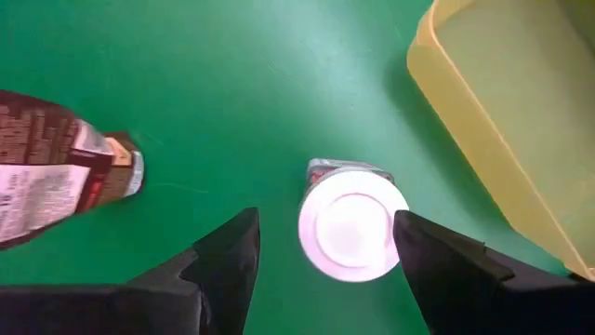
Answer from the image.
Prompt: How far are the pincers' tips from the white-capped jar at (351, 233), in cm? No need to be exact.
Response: approx. 1 cm

